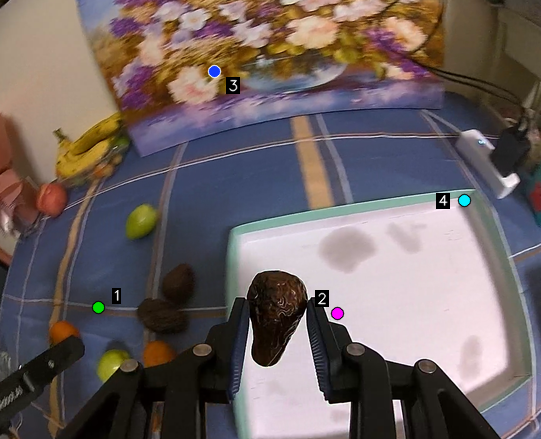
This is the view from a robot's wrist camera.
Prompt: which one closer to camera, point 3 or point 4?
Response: point 4

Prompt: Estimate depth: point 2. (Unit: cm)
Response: around 20.4cm

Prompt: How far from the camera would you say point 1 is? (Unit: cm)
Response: around 25.6cm

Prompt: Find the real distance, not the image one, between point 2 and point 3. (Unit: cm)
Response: around 37.2cm

